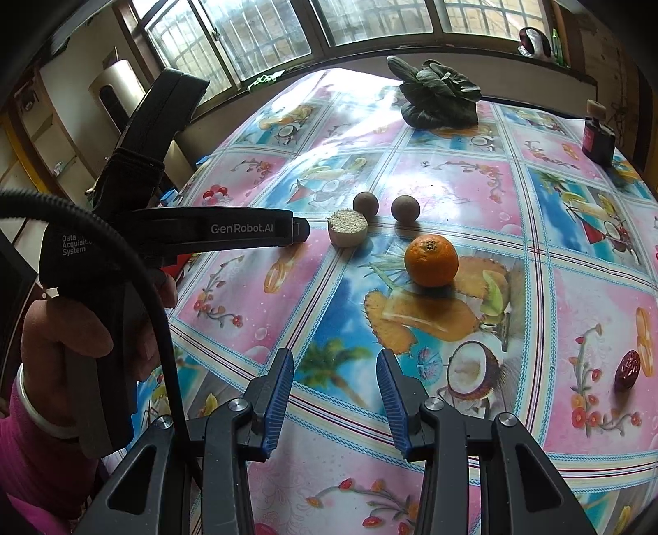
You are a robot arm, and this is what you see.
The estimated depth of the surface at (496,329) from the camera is 12.4 cm.
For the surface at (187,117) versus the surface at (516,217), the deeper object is the surface at (516,217).
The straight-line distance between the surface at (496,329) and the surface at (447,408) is 7.8 cm.
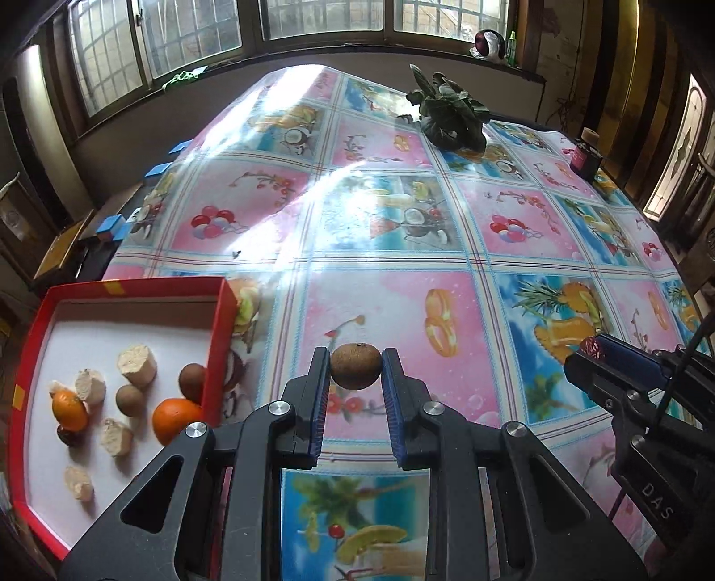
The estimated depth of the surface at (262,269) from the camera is 21.9 cm.
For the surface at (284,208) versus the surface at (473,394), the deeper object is the surface at (284,208).
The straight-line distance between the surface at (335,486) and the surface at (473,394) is 9.9 cm.
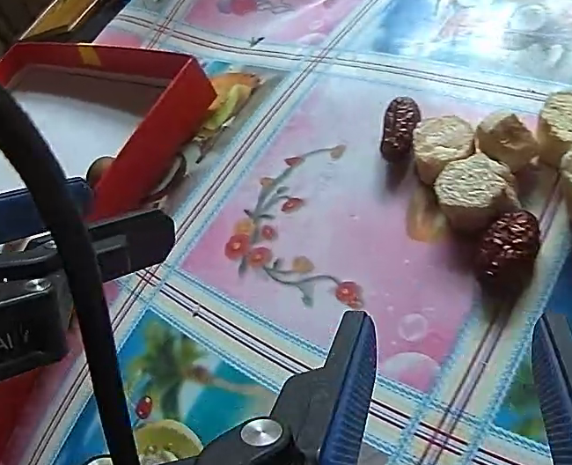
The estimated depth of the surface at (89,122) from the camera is 33.7 cm.
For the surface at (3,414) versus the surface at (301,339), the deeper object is the surface at (3,414).
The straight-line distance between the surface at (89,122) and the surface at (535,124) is 27.0 cm.
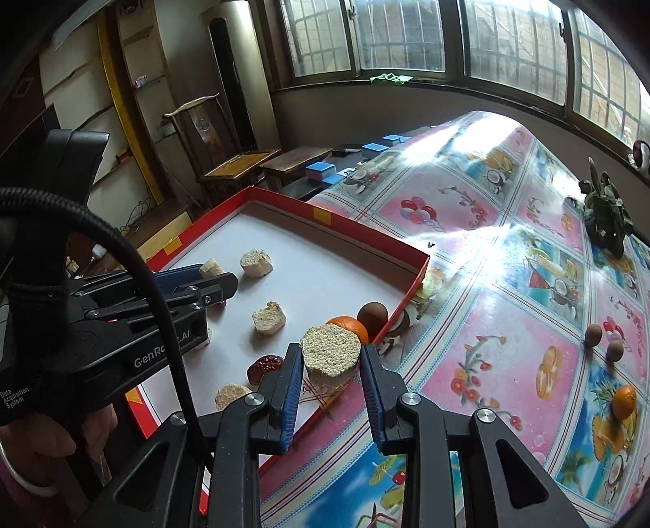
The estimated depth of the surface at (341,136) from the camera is 143.9 cm.
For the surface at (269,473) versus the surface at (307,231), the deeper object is the surface at (307,231).
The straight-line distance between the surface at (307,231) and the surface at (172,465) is 25.9 cm.
